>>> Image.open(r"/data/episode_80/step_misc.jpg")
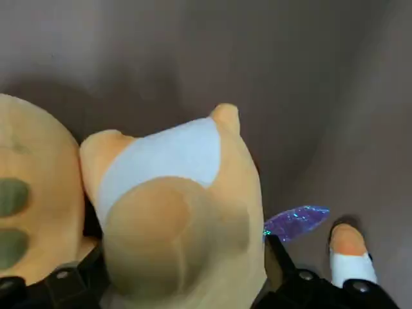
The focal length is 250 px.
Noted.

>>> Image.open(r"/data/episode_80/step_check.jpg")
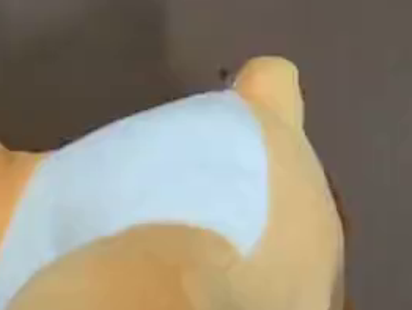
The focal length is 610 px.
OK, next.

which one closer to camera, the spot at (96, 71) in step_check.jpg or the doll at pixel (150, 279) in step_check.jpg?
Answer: the doll at pixel (150, 279) in step_check.jpg
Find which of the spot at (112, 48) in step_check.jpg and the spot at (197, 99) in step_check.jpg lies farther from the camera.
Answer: the spot at (112, 48) in step_check.jpg
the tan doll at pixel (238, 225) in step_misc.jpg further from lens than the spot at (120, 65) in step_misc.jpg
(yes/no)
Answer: no
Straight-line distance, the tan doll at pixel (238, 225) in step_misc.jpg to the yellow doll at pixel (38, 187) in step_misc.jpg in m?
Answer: 0.111 metres
